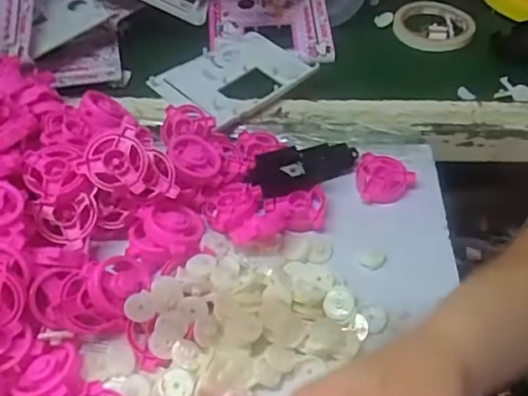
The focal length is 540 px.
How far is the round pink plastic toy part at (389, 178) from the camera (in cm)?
50.2
